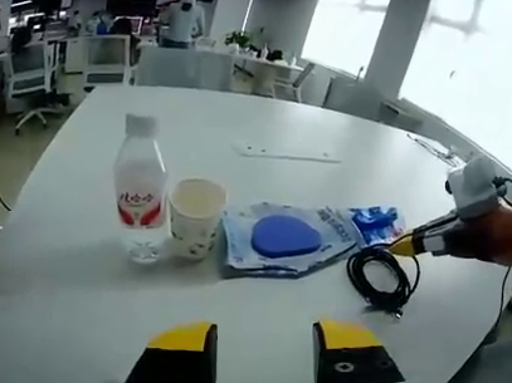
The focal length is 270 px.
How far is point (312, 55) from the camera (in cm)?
407.3
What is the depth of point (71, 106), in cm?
226.3
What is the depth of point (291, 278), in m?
0.33
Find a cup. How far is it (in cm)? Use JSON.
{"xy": [198, 201], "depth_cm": 30.2}
